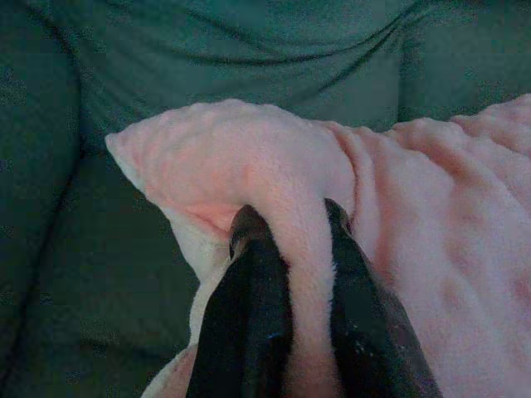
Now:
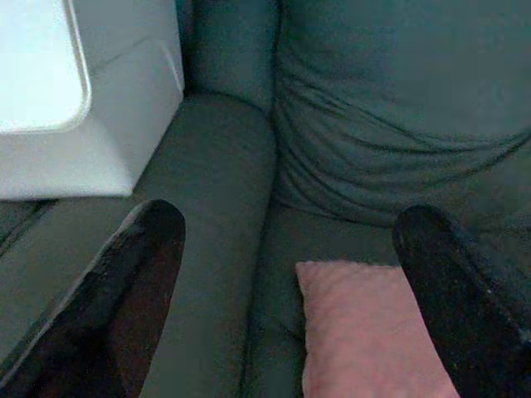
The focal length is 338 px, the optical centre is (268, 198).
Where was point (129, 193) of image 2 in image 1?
out of view
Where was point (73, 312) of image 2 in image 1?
on the gripper
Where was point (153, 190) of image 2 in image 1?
out of view
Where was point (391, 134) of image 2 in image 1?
[222, 40]
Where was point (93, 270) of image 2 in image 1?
on the gripper
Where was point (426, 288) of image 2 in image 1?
on the gripper
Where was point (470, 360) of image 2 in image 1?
on the gripper
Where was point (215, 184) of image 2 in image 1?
out of view
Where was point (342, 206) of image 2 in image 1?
hidden
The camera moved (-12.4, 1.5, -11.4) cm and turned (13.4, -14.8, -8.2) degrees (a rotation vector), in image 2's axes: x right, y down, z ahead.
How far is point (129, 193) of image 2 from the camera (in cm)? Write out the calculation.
In image 1: out of view, so can't triangulate
Depth by eye ≈ 33.4 cm
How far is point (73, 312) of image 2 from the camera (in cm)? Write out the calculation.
In image 1: it moves with the camera, so can't triangulate
Depth by eye ≈ 5.8 cm
